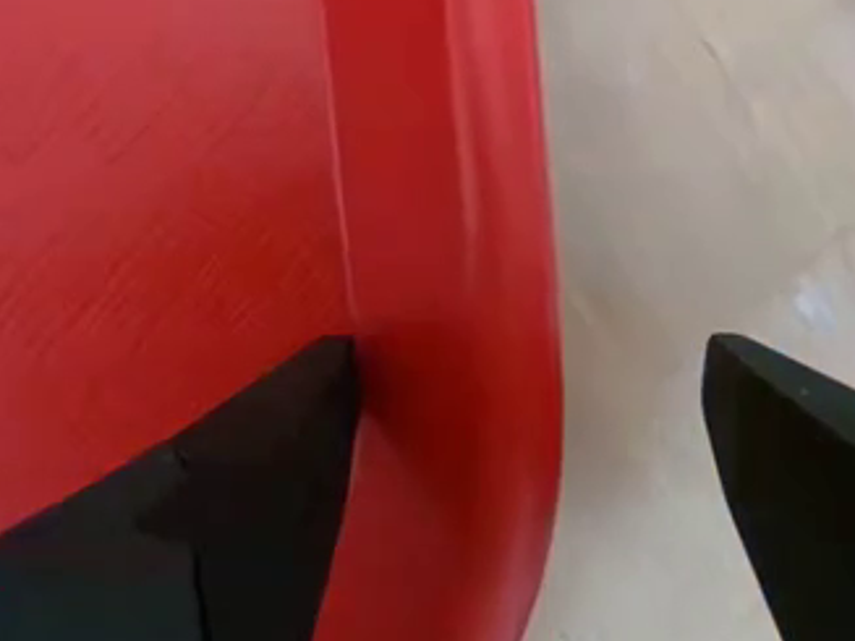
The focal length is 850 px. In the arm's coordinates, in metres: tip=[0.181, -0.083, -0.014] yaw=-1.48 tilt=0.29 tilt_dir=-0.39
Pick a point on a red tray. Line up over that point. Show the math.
Red tray: at (69, 74)
Spot straight below the gripper: (523, 366)
Gap right in the picture ≈ -0.055 m
Gap up in the picture ≈ 0.036 m
Picture right, in the arm's axes = (cos(yaw), sin(yaw)) = (cos(-1.48), sin(-1.48)) = (0.091, -0.996)
Picture up, in the arm's axes = (-sin(yaw), cos(yaw)) = (0.996, 0.091)
Move = gap right × picture right + gap up × picture up = -0.055 × (0.091, -0.996) + 0.036 × (0.996, 0.091) = (0.031, 0.058) m
Goal = tip + move = (0.181, -0.083) + (0.031, 0.058) = (0.212, -0.025) m
Length of the move = √(0.031² + 0.058²) = 0.066 m
Lined up to begin with (within 0.02 m)? 0.066 ≥ 0.02, so no
